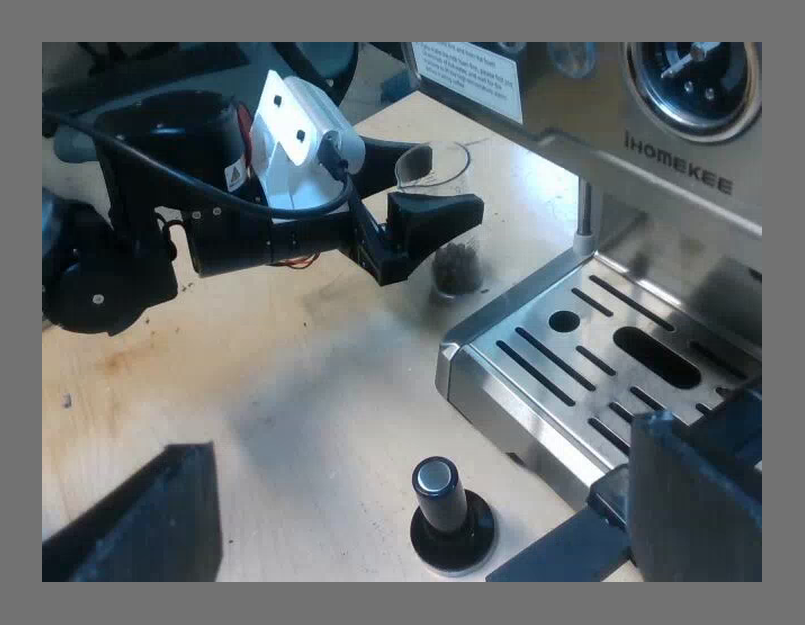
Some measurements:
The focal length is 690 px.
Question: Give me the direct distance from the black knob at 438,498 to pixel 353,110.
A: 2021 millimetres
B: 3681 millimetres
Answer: A: 2021 millimetres

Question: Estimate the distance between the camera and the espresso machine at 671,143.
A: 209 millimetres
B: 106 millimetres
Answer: A: 209 millimetres

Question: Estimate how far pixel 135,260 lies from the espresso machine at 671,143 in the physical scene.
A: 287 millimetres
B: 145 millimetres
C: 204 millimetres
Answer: A: 287 millimetres

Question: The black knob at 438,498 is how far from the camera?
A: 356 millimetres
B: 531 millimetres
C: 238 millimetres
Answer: A: 356 millimetres

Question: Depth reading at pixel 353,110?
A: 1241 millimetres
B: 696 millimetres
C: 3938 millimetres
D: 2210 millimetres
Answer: D: 2210 millimetres

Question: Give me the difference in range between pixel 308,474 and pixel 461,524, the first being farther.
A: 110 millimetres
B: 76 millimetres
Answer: B: 76 millimetres

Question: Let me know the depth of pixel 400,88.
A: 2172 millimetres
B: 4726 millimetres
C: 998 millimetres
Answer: A: 2172 millimetres

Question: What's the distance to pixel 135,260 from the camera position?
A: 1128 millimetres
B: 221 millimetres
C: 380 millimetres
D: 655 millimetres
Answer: C: 380 millimetres

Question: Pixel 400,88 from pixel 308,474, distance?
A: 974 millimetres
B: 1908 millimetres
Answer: B: 1908 millimetres

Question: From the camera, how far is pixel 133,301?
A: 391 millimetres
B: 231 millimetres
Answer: A: 391 millimetres

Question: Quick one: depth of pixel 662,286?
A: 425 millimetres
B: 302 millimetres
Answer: A: 425 millimetres

